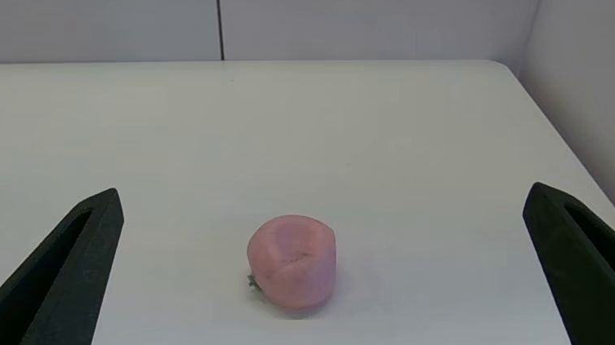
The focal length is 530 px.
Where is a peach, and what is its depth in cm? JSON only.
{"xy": [292, 241], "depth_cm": 35.4}
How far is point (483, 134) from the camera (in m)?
0.545
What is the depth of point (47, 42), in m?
0.715
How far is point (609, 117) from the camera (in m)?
0.505
